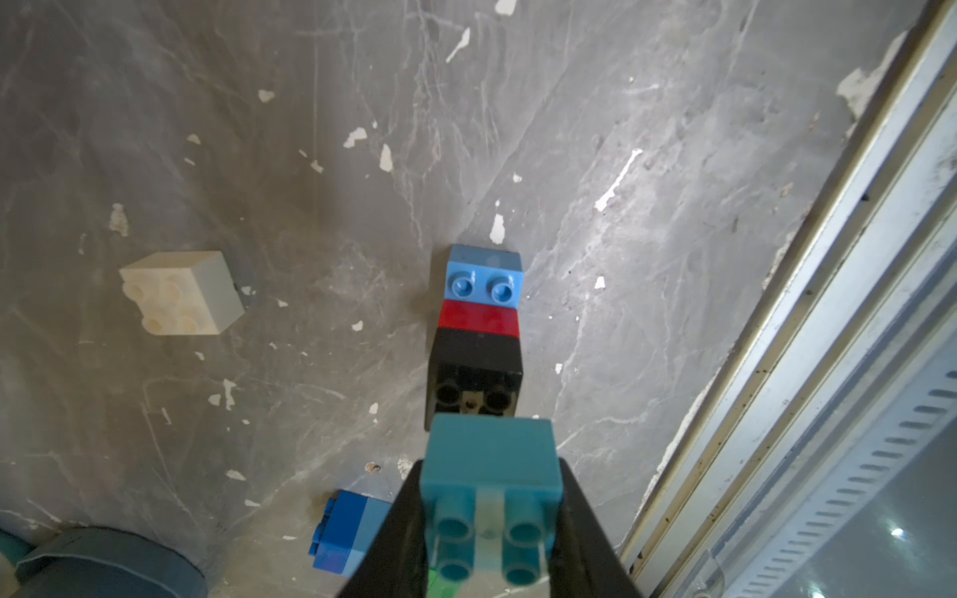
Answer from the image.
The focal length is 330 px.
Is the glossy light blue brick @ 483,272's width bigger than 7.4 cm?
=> no
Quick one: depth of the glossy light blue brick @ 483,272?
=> 13.3 cm
